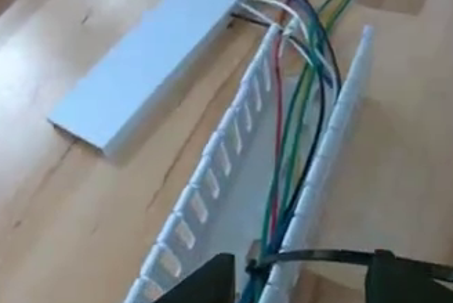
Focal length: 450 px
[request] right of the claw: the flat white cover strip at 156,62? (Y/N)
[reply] N.
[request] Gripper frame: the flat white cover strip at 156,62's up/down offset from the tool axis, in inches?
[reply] up 1.5
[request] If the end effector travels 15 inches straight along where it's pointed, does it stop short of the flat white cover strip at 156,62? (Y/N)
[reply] N.
